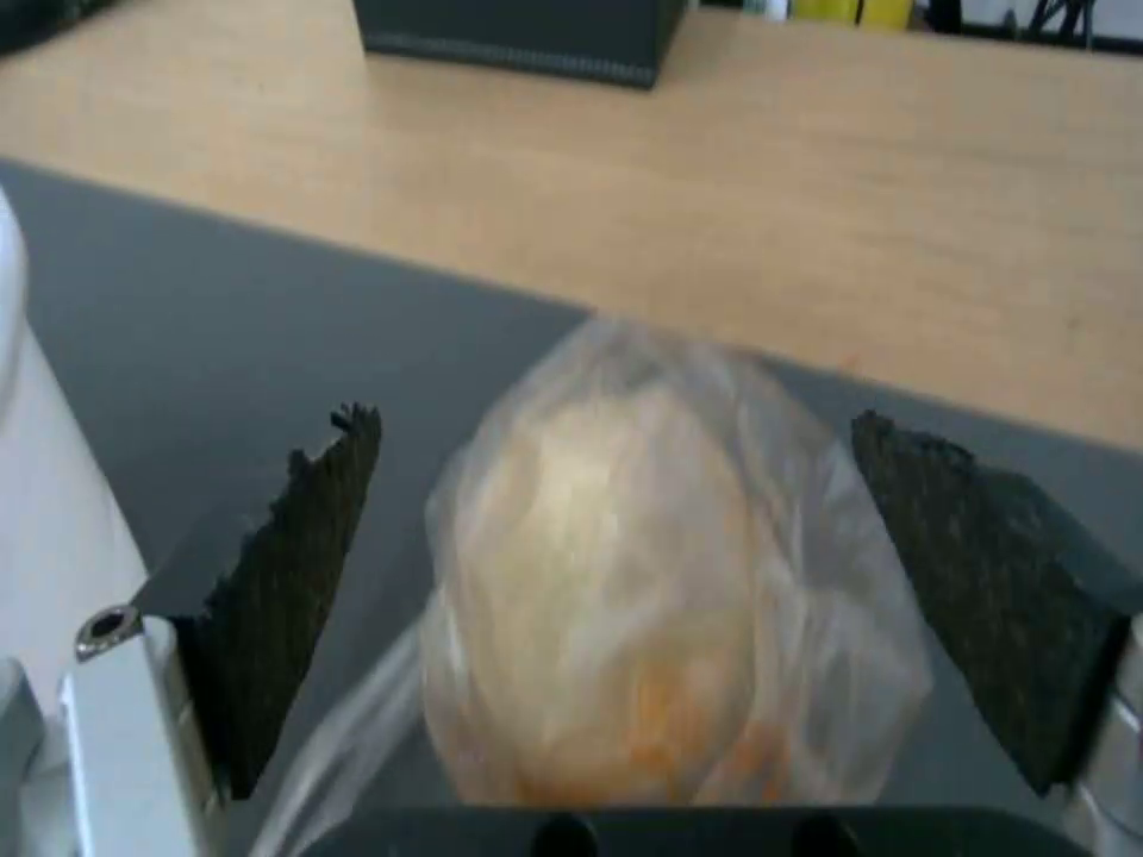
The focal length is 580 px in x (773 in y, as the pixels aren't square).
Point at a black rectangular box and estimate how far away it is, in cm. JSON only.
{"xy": [600, 39], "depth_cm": 34.1}
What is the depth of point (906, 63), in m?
0.36
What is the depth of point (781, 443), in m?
0.20
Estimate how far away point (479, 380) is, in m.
0.22
